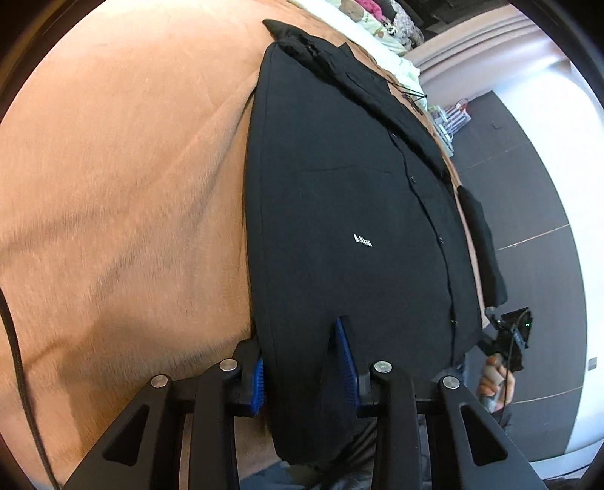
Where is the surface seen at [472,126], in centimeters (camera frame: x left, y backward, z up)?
(-142.6, -132.0, 112.1)

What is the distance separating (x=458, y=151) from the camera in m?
1.452

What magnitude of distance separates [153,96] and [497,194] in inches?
75.18

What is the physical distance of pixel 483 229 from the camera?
1.737 feet

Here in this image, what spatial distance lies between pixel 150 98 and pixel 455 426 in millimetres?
189

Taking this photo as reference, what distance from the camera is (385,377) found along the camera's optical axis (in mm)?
66

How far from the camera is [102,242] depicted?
59 millimetres

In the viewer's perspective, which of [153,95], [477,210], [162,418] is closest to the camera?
[162,418]

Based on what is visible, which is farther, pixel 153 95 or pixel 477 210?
pixel 477 210

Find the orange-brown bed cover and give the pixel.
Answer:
[113,189]

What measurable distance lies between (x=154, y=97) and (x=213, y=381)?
0.140 metres

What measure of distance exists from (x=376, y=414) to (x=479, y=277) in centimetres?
65.5

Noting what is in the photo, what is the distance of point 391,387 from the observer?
0.061 meters

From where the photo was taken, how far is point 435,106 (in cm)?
125.2

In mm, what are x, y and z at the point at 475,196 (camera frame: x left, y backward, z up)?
(-1306, -1348, 476)

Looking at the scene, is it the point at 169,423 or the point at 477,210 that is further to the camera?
the point at 477,210

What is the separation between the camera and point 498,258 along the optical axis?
118.1cm

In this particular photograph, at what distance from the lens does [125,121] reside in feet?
0.238

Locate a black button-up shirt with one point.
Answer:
(340,196)
